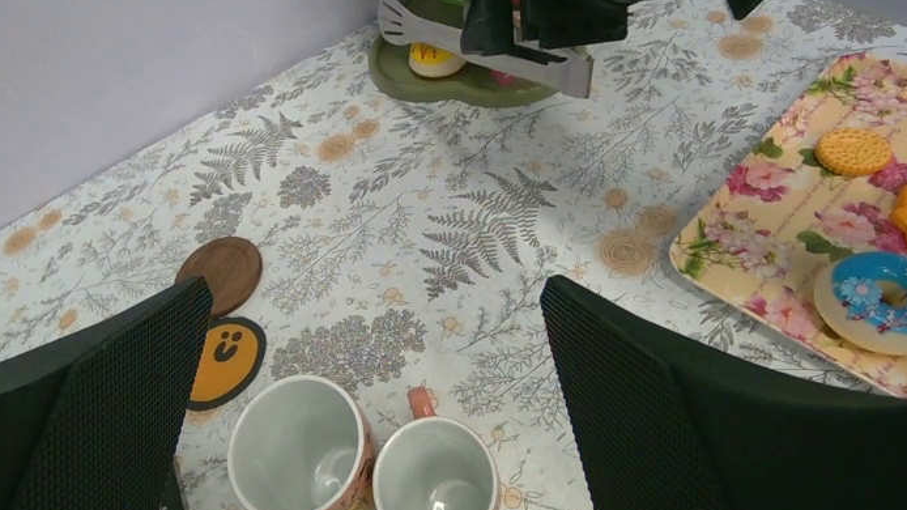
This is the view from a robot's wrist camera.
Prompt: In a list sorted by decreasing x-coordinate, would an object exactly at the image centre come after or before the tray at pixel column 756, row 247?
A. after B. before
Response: A

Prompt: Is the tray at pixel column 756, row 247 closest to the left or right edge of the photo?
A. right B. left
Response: A

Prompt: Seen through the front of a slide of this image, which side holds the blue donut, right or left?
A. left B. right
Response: B

